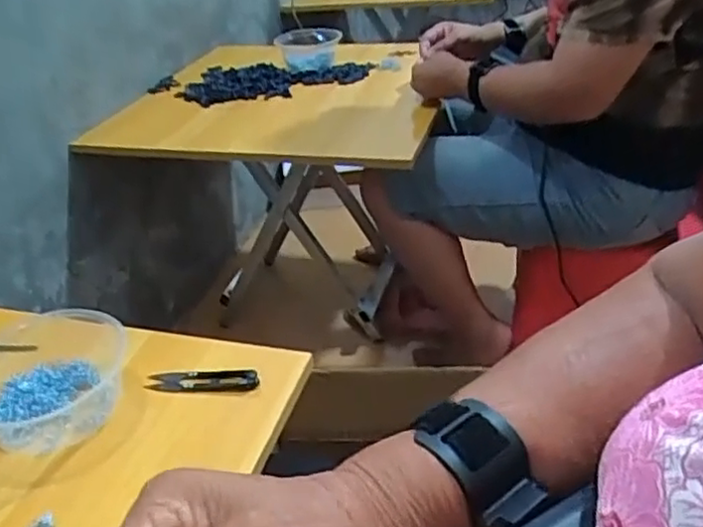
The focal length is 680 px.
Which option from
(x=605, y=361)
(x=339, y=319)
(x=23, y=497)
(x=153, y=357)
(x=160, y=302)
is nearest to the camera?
(x=605, y=361)

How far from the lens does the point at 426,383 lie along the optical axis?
3.359 feet

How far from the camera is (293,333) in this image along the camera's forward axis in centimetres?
153.9

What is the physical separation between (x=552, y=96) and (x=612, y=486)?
766 millimetres

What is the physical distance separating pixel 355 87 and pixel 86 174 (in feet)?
1.750

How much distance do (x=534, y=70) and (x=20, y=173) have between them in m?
0.811

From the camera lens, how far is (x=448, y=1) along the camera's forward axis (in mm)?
1871

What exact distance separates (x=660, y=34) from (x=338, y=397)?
640mm

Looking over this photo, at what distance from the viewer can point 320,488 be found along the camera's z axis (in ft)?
0.840

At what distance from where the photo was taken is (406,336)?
1380 millimetres

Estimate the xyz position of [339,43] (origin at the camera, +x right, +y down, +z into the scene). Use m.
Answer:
(-0.026, -0.447, 1.381)

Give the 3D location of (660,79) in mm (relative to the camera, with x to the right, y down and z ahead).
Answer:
(402, -239, 920)

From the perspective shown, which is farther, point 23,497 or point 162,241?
point 162,241

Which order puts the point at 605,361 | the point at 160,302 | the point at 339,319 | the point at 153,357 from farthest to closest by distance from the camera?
the point at 339,319 > the point at 160,302 > the point at 153,357 > the point at 605,361

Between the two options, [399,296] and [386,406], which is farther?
[399,296]

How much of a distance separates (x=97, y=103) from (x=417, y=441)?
1.097 meters

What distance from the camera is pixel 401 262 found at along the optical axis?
4.665 feet

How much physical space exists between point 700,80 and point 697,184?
180mm

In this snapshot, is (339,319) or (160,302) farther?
(339,319)

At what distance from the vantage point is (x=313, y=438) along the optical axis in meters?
1.023

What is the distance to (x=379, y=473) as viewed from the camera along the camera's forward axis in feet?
0.875

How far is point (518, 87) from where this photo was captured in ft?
3.108

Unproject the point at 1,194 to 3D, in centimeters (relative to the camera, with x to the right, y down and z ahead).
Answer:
(-54.2, -10.8, 101.2)
